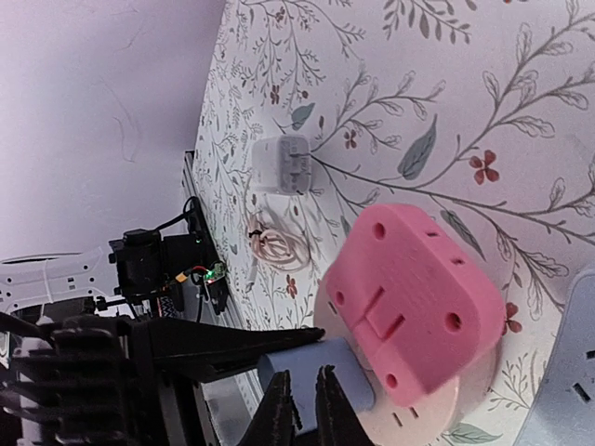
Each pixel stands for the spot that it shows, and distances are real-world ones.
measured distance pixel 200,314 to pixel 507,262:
52 centimetres
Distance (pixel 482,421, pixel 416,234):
11 centimetres
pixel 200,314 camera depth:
53 centimetres
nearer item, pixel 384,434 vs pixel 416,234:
pixel 416,234
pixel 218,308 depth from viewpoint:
44 centimetres
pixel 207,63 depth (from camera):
48 centimetres
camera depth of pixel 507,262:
11 centimetres
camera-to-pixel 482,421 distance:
11 centimetres
